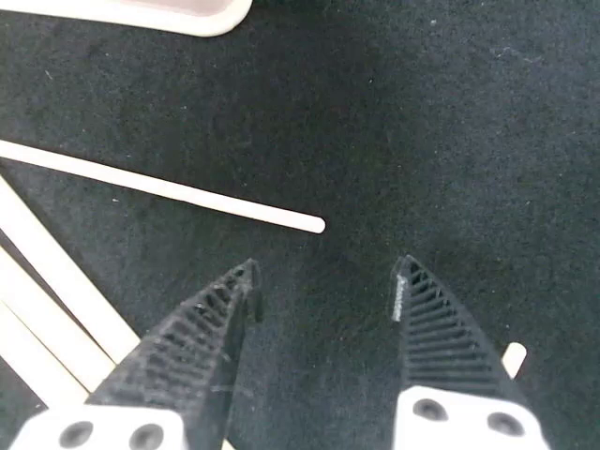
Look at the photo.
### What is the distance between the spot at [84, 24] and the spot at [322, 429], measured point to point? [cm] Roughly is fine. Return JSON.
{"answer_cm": 18}

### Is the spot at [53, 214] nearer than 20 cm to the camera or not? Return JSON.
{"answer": true}

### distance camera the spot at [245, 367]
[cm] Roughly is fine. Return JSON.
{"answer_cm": 15}

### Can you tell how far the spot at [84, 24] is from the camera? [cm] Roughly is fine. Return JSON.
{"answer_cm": 17}

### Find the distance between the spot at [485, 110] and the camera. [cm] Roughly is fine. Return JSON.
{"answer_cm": 16}

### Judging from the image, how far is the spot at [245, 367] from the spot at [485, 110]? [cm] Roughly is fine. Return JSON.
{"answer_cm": 13}

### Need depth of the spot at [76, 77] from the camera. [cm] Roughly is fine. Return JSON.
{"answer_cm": 16}

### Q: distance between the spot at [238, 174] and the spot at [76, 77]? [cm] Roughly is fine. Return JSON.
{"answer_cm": 7}

